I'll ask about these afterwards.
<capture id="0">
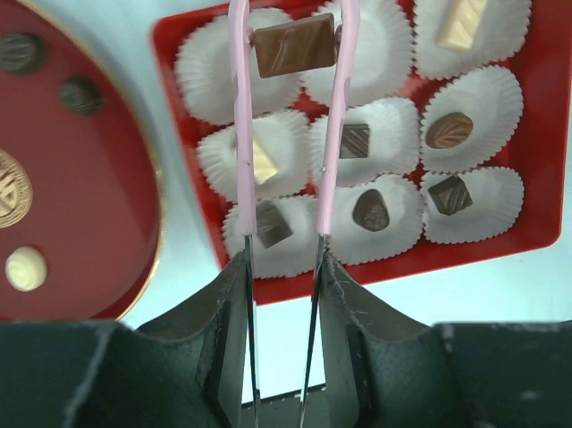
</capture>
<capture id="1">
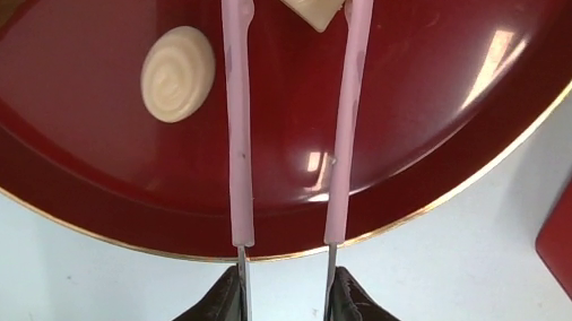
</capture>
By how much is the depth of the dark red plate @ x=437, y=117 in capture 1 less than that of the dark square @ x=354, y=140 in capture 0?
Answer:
8.2 cm.
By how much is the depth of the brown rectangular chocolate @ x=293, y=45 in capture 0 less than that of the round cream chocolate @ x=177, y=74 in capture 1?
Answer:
2.9 cm.
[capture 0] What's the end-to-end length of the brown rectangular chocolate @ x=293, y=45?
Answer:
3.3 cm.
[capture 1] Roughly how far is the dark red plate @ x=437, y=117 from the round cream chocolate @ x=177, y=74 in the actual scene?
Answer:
10.7 cm.
